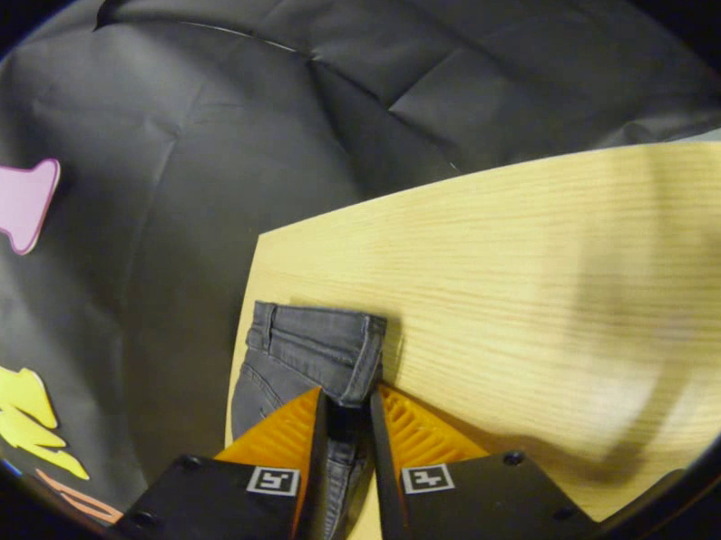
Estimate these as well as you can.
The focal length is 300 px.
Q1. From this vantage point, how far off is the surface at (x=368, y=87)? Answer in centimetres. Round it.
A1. Roughly 51 centimetres.

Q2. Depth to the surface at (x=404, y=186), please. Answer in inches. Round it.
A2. Depth: 23 inches.

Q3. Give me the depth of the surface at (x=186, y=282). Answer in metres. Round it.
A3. Around 0.39 metres.

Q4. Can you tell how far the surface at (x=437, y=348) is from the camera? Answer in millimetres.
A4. Estimated at 120 millimetres.

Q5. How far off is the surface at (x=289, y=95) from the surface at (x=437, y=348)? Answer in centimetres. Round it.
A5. ~52 centimetres

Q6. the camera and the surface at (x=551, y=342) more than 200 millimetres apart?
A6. no

